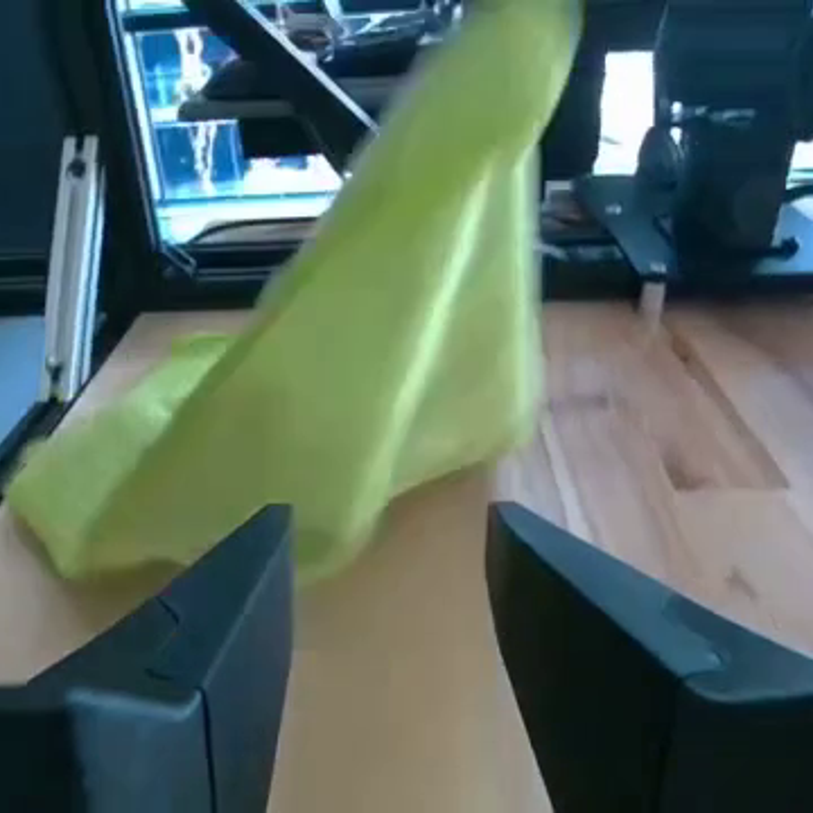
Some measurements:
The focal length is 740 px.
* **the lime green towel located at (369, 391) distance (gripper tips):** 4 in
